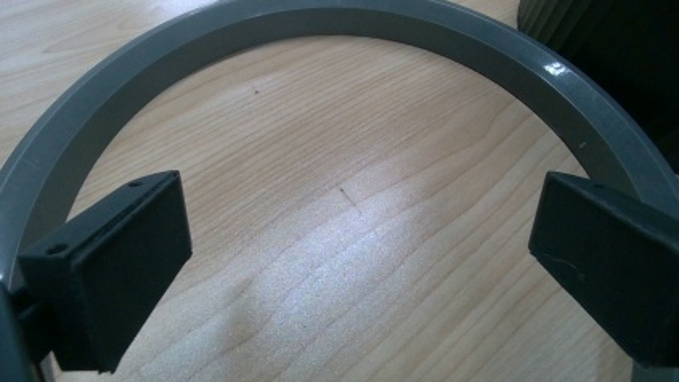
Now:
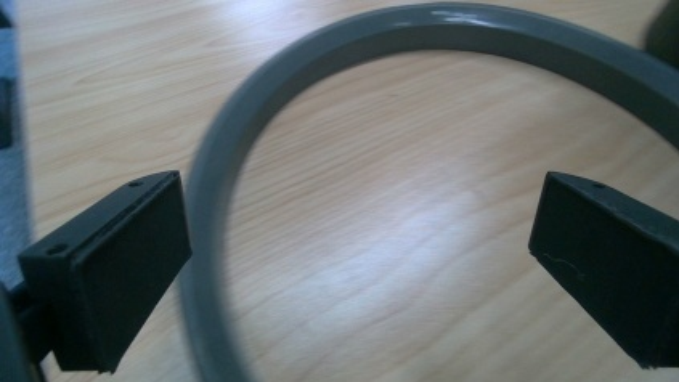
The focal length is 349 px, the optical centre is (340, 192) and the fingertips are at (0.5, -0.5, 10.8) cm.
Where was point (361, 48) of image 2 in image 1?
[219, 43]
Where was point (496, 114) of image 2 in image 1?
[368, 102]
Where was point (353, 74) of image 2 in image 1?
[216, 71]
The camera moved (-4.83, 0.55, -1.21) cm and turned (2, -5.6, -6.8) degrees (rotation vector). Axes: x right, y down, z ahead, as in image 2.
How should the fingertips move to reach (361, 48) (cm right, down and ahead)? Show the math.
Same point in image 1: (219, 43)
Lens distortion: small
With the camera's turn undone = (219, 43) rotated by (-2, 5.6, 6.8) degrees = (274, 50)
Parallax in x = 274 - 361 = -87 px
Pixels from centre = 274 - 340 = -66 px
Depth = (focal length * move right - pixels from centre * move ahead) / parallax = (349 * (-4.83) - (-66) * (-1.21)) / (-87) = (-1685.67 - 79.86) / (-87) = -1765.53 / (-87) = 20.3 cm
Right of the camera = (x - centre x) * depth / focal length = (361 - 340) * 20.3 / 349 = 1.2 cm
Down from the camera = (y - centre y) * depth / focal length = (48 - 192) * 20.3 / 349 = -8.4 cm
From the fingertips = (right, down, depth) - fingertips = (1.2, -8.4, 20.3) - (0.5, -0.5, 10.8) = (0.7, -7.9, 9.5) cm
Between the fingers? no
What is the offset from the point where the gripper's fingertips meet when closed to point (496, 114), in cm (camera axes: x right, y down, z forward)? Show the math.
Same point in image 1: (368, 102)
Lens distortion: small
With the camera's turn undone = (368, 102) rotated by (-2, 5.6, 6.8) degrees = (412, 120)
Parallax in x = 412 - 496 = -84 px
Pixels from centre = 412 - 340 = 72 px
Depth = (focal length * move right - pixels from centre * move ahead) / parallax = (349 * (-4.83) - 72 * (-1.21)) / (-84) = (-1685.67 - (-87.12)) / (-84) = -1598.55 / (-84) = 19.0 cm
Right of the camera = (x - centre x) * depth / focal length = (496 - 340) * 19.0 / 349 = 8.5 cm
Down from the camera = (y - centre y) * depth / focal length = (114 - 192) * 19.0 / 349 = -4.2 cm
From the fingertips = (right, down, depth) - fingertips = (8.5, -4.2, 19.0) - (0.5, -0.5, 10.8) = (8.0, -3.7, 8.2) cm
Between the fingers? no
